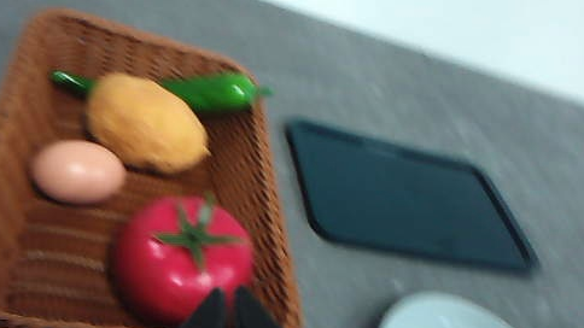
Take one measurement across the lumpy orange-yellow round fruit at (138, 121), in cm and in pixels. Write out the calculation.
True size ≈ 9.4 cm
Endpoints: (92, 93), (200, 160)
Size in pixels = √((200 - 92)² + (160 - 93)²) = 127 px
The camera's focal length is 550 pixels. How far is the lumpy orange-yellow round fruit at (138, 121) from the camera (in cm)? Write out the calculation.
Depth = focal length × true size / size in pixels = 550 × 9.4 / 127 = 40.7 cm
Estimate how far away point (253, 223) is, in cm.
38.2
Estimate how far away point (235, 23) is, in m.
0.69
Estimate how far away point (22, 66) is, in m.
0.38
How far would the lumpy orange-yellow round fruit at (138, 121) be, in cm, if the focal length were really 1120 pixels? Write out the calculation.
Depth = focal length × true size / size in pixels = 1120 × 9.4 / 127 = 82.9 cm
